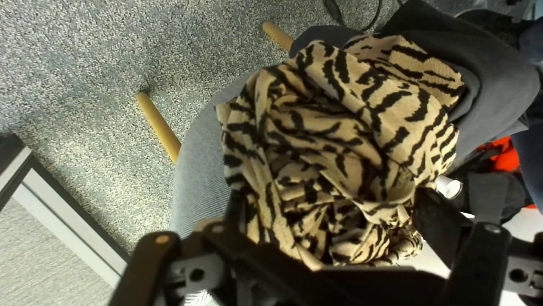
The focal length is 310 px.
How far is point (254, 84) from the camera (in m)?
0.156
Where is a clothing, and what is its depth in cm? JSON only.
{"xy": [340, 135], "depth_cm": 14.7}
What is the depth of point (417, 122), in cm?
15.0
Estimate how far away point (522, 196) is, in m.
1.426
